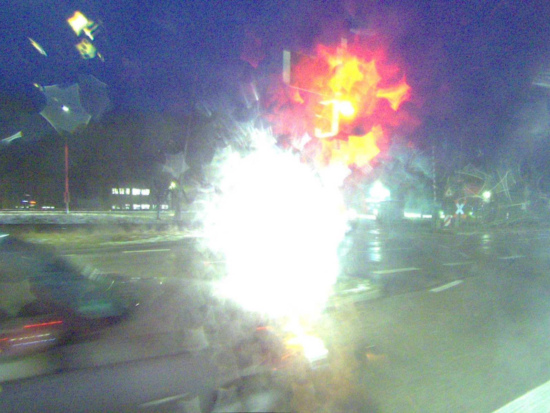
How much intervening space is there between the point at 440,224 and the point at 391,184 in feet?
78.2

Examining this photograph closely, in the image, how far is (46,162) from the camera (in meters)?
46.2

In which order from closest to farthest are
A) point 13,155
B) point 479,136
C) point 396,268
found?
point 396,268, point 479,136, point 13,155

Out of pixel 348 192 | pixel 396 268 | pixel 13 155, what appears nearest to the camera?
pixel 348 192

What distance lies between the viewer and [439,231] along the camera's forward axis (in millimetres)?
24316

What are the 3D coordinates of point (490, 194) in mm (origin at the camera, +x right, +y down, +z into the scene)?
(14269, -777, 23397)

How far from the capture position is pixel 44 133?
150 ft

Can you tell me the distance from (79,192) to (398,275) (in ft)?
156

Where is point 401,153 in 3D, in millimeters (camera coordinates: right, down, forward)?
(9343, -3749, 25657)

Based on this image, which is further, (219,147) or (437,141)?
(219,147)

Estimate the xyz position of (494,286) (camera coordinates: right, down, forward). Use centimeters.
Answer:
(423, 149, 679)

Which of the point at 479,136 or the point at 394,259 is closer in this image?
the point at 394,259

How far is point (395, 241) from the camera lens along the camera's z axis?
15.4 metres

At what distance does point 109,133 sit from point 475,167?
41.4m

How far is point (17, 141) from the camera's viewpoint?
44.7 m

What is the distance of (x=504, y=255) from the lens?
11399 mm

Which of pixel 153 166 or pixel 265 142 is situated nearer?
pixel 153 166

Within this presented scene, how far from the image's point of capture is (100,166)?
45.1 m

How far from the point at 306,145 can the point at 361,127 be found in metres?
1.06

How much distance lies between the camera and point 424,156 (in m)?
25.2

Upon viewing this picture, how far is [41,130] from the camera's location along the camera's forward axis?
45.6 metres

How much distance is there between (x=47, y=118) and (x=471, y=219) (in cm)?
5143

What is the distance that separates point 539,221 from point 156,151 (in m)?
50.4
